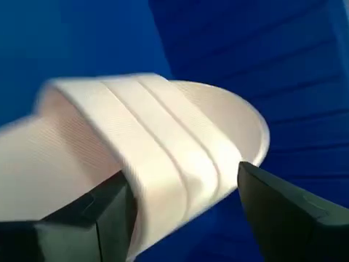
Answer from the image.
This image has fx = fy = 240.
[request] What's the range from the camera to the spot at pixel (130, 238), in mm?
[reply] Depth: 88 mm.
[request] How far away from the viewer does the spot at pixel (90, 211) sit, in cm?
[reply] The depth is 6.2 cm.
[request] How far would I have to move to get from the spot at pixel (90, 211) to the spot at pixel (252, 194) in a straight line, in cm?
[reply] Looks like 5.9 cm.
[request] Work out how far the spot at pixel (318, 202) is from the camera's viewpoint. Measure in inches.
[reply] 2.7 in or so.
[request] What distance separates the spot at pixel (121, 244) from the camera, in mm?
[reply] It's 77 mm away.
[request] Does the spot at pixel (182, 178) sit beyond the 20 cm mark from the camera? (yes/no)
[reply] no
